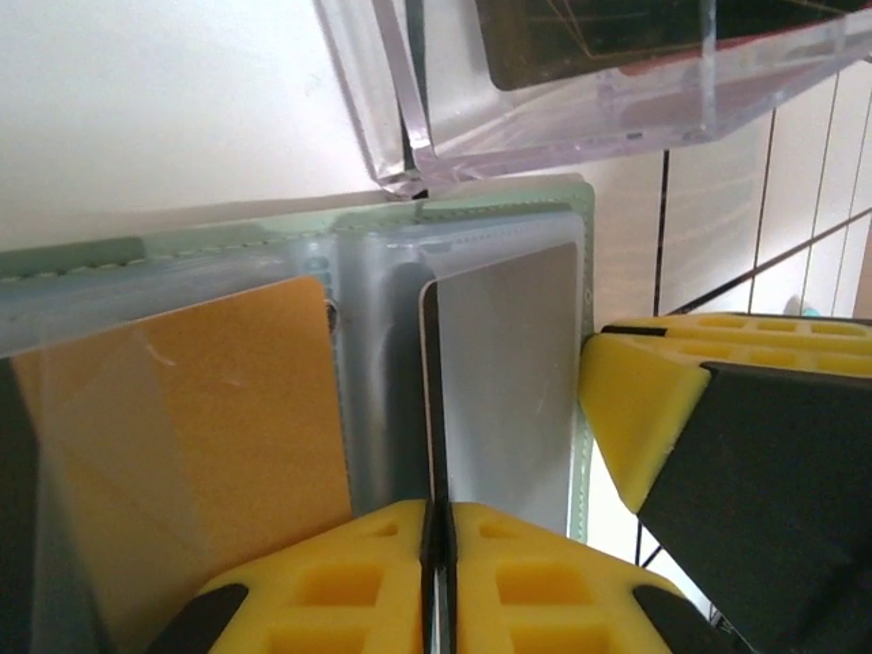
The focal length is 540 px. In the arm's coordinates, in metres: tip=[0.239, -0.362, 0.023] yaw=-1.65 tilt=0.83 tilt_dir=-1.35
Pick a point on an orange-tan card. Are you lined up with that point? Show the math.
Orange-tan card: pixel (177, 450)
Where the gripper would land if lowered vertically: (441, 526)
Gap right in the image ≈ -0.040 m
Gap up in the image ≈ 0.028 m
Image right, in the arm's axes = (cos(yaw), sin(yaw)) = (cos(-1.65), sin(-1.65)) = (-0.079, -0.997)
Image up, in the arm's axes = (-sin(yaw), cos(yaw)) = (0.997, -0.079)
Move = gap right × image right + gap up × image up = -0.040 × (-0.079, -0.997) + 0.028 × (0.997, -0.079) = (0.031, 0.038) m
Target = tip + move = (0.239, -0.362) + (0.031, 0.038) = (0.270, -0.324) m
Length of the move = √(0.031² + 0.038²) = 0.049 m
Lined up (within 0.02 m)? 0.049 ≥ 0.02, so no
